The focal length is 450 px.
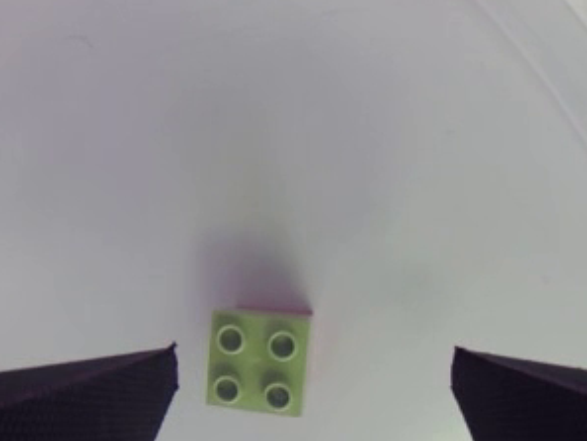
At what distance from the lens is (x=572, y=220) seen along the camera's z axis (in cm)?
16.5

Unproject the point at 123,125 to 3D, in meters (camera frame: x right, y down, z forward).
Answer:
(-0.074, -0.042, 0.183)

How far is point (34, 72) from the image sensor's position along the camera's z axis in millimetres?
189

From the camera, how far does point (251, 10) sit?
0.18m

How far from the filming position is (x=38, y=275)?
7.35 inches

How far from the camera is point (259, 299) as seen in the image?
17.7 centimetres

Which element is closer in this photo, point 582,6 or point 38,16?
point 582,6

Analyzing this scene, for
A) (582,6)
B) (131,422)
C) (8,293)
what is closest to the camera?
(131,422)

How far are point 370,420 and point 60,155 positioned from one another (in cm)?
18.0

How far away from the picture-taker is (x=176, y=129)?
181 mm

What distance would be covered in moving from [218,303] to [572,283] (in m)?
0.15

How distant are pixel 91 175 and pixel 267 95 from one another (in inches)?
3.31

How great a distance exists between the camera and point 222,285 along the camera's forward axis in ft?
0.58

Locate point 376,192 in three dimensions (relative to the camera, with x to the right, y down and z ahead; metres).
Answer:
(0.032, -0.011, 0.173)

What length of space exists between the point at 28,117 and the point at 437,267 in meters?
0.20

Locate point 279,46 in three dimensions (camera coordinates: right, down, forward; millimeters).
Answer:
(-6, -72, 177)

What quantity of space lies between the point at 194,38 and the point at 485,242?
0.487 ft

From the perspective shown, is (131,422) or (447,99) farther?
(447,99)

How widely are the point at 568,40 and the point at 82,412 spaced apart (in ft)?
0.72

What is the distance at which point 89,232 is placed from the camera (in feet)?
0.60

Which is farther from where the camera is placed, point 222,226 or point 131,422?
point 222,226

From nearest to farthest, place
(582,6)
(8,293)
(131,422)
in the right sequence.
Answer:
(131,422)
(582,6)
(8,293)

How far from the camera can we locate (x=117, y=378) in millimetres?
76
